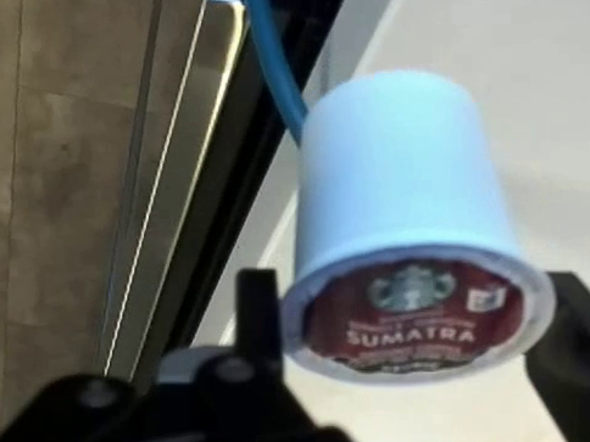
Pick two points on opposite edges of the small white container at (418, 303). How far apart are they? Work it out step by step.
True size ≈ 5.7 cm
Edge pixels: (418, 72), (418, 382)
Size in pixels = 382 - 72 = 310 px
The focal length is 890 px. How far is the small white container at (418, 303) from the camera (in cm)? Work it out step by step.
Depth = focal length * true size / size in pixels = 890 * 5.7 / 310 = 16.4 cm
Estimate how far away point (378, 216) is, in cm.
14.2
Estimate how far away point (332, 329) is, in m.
0.158
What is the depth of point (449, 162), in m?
0.150
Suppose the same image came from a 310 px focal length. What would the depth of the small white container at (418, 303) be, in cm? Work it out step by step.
Depth = focal length * true size / size in pixels = 310 * 5.7 / 310 = 5.7 cm
